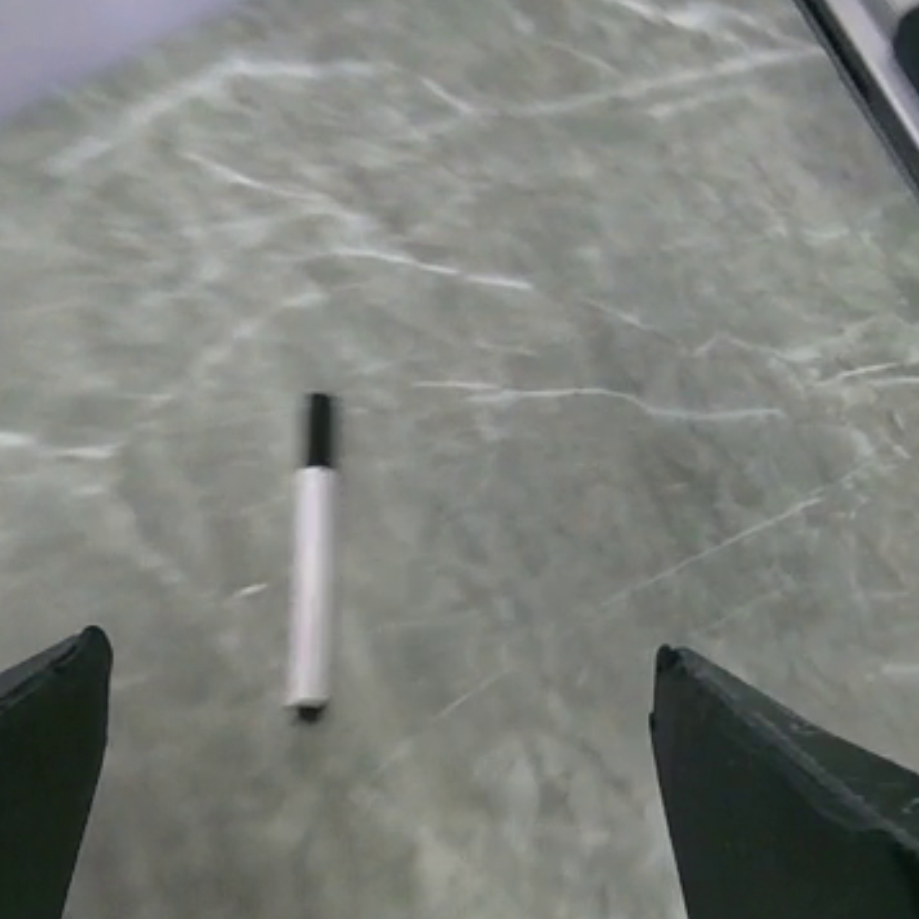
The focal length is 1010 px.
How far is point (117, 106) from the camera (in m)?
0.450
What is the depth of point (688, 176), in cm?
38.1
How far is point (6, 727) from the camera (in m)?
0.113
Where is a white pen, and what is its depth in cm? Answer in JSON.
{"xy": [315, 477], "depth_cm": 38.2}
